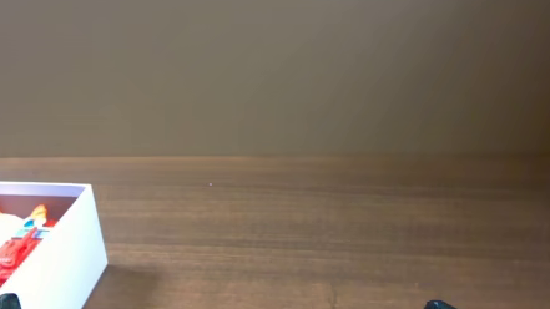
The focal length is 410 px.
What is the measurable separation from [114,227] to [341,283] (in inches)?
10.15

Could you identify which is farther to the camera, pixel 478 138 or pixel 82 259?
pixel 478 138

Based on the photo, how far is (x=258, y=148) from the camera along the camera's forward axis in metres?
0.63

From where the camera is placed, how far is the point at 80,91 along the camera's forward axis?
22.96 inches

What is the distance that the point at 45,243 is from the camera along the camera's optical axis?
0.27 meters

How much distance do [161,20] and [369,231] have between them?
38.4 centimetres

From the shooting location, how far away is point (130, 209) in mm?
483

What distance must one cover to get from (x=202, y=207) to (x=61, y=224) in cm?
21.3

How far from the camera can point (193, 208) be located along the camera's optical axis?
0.49 meters

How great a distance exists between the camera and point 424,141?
64.0cm

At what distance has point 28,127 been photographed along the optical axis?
60.3 centimetres

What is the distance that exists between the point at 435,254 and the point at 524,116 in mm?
329

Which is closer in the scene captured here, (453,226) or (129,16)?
(453,226)

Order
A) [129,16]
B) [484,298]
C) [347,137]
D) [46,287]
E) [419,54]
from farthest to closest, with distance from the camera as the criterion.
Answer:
[347,137], [419,54], [129,16], [484,298], [46,287]

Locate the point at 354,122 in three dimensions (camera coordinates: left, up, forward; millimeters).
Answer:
(-117, 47, 623)

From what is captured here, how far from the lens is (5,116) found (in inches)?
23.41

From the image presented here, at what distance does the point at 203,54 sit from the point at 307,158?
0.721 ft

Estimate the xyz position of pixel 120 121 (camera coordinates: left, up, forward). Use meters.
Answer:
(0.240, 0.051, 0.606)

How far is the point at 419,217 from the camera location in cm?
48.4

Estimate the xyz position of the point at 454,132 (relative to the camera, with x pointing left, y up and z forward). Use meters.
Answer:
(-0.265, 0.032, 0.637)

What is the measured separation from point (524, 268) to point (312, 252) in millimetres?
197

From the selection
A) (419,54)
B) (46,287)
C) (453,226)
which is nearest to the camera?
(46,287)

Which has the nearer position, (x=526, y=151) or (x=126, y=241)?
(x=126, y=241)
